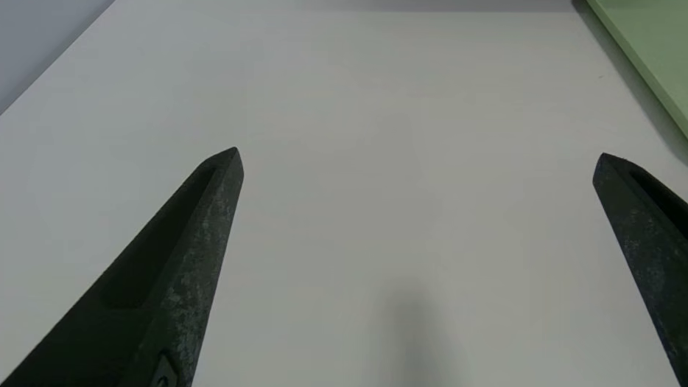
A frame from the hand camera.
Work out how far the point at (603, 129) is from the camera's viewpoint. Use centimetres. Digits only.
27.4
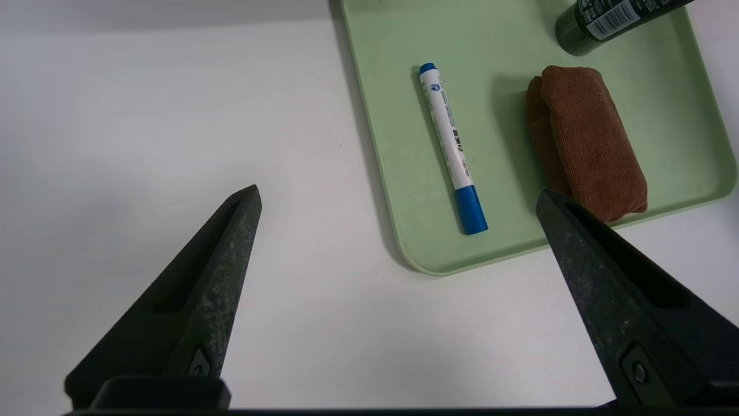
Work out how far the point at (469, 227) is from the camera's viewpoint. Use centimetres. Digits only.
29.5
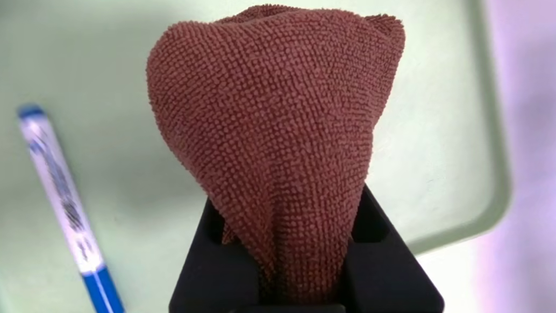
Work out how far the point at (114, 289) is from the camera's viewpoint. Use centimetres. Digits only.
22.1
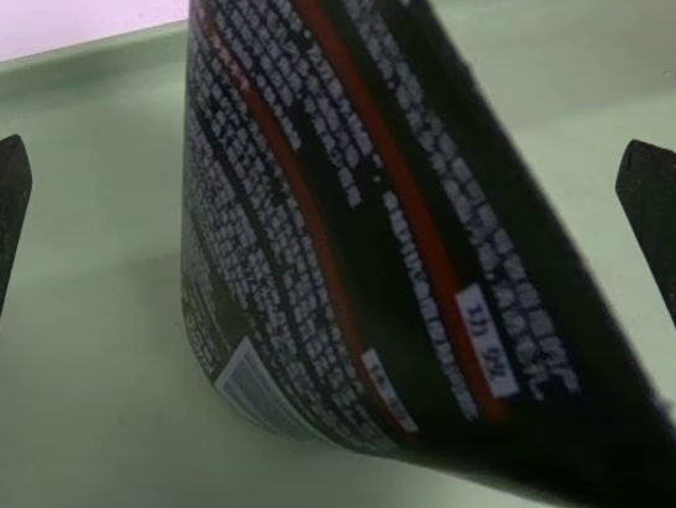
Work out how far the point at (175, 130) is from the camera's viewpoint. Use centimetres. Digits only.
18.5
